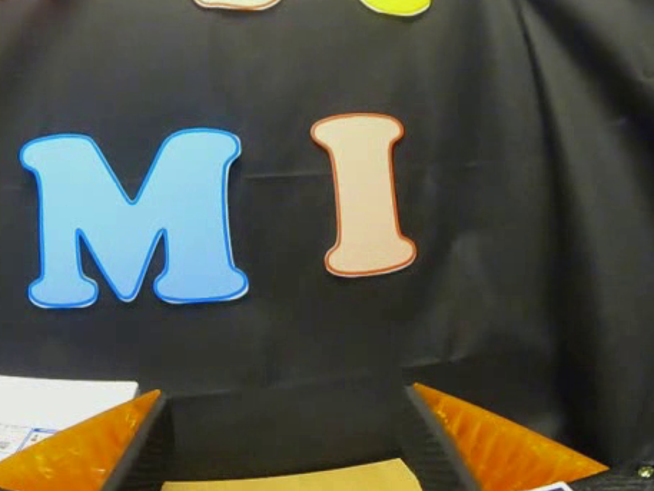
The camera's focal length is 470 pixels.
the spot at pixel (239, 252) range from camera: 68.9 cm
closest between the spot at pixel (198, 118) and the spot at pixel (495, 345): the spot at pixel (198, 118)
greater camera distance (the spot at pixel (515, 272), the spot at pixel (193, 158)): the spot at pixel (515, 272)
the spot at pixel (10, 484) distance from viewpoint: 7.5 cm
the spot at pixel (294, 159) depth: 72.0 cm
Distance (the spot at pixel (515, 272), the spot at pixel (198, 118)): 62.2 cm
